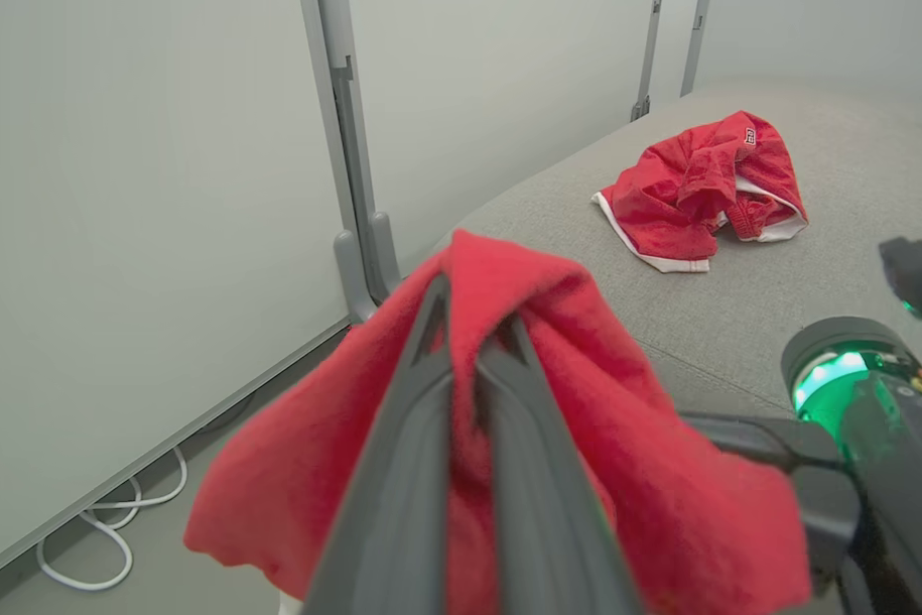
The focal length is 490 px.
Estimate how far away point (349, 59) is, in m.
0.71
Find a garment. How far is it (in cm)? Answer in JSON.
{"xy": [710, 179], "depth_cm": 41.4}
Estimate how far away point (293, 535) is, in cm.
11.1
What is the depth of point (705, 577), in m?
0.08
